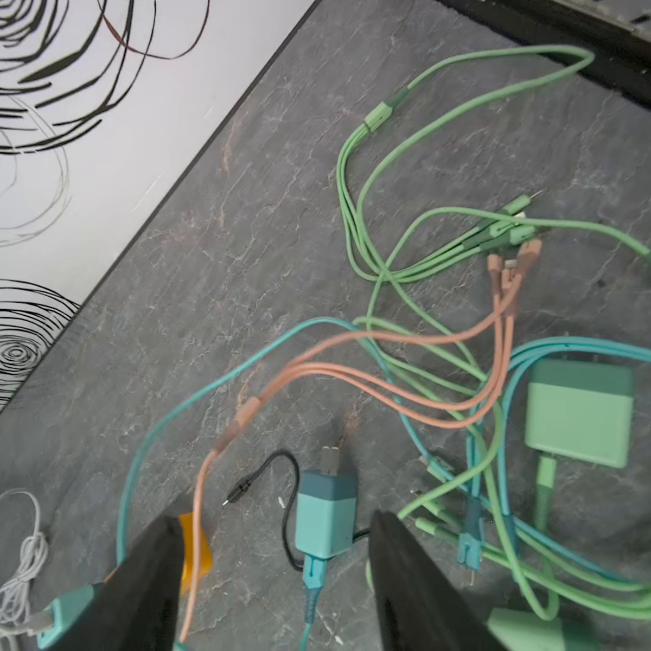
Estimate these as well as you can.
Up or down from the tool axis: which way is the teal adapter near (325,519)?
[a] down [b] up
a
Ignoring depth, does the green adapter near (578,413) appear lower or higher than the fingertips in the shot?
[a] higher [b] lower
a
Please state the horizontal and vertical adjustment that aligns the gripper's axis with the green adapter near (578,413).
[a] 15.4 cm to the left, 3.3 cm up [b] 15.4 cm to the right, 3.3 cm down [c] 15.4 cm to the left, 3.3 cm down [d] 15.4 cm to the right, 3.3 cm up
b
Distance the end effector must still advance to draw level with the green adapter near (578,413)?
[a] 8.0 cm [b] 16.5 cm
a
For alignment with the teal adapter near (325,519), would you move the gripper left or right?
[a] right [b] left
a
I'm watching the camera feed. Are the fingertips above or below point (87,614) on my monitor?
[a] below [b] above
b
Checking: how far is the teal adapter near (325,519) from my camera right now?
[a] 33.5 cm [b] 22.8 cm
b
